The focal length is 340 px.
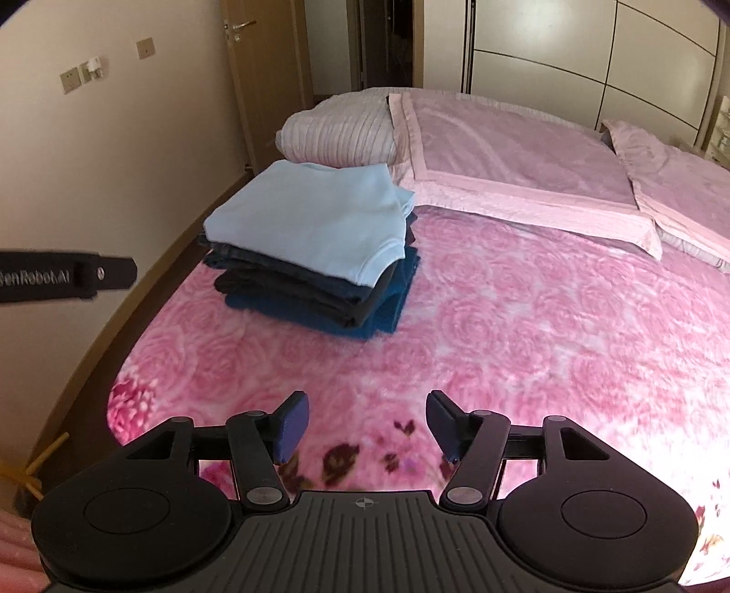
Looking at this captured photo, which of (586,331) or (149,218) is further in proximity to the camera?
(149,218)

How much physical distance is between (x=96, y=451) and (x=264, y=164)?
183.5 centimetres

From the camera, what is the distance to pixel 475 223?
759 millimetres

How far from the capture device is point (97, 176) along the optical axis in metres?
0.96

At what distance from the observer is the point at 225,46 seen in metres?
1.30

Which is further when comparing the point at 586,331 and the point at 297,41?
the point at 297,41

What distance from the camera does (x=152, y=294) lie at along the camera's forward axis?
1374 mm

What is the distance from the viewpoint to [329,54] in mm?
2687

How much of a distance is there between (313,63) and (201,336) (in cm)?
349.9

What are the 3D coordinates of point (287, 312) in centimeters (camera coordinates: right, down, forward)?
(-12.2, -0.5, 53.7)

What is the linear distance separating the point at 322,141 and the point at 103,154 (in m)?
0.97

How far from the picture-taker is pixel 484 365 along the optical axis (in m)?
0.51

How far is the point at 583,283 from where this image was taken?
0.63 m

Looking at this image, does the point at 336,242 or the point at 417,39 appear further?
the point at 417,39

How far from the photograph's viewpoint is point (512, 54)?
4.907 ft

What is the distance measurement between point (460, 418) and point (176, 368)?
51.9cm

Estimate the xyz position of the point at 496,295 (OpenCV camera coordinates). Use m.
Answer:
(0.255, -0.038, 0.611)
